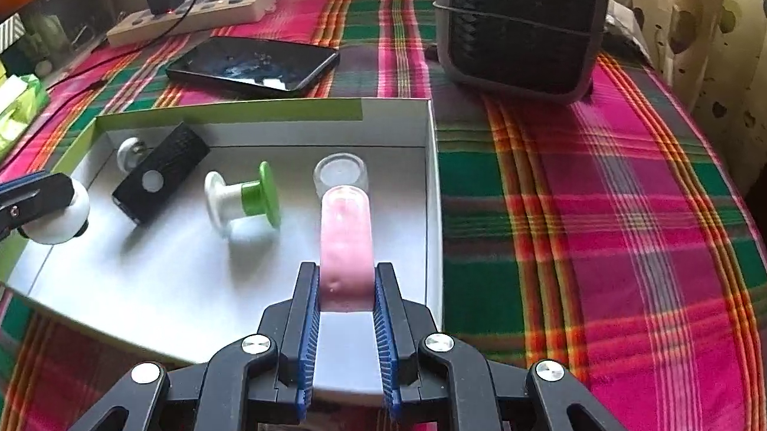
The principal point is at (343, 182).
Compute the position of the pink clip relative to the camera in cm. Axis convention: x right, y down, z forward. (0.1, 2.9, 11.0)
